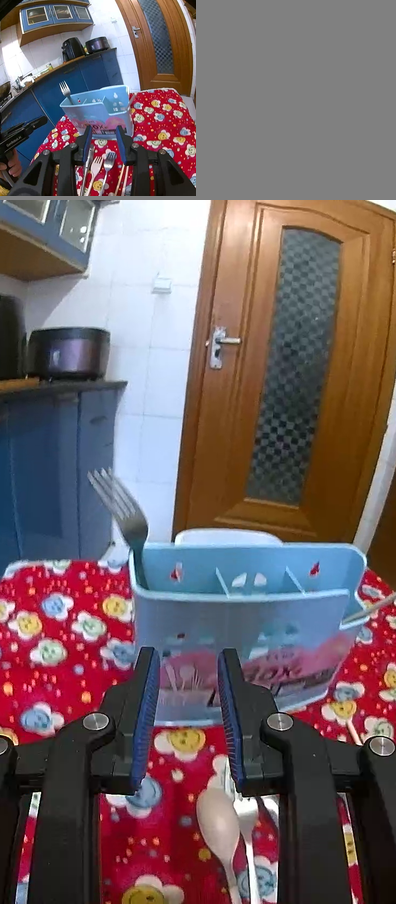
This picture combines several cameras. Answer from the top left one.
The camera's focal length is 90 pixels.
The camera's distance to the red flowered cloth at (163, 120) comes out to 23.8 cm.
Measured in 3D, the distance from the metal fork at (109, 159) to the light blue utensil holder at (98, 114) is 11.9 cm.
The depth of the white fork at (97, 164) is 18.7 cm.
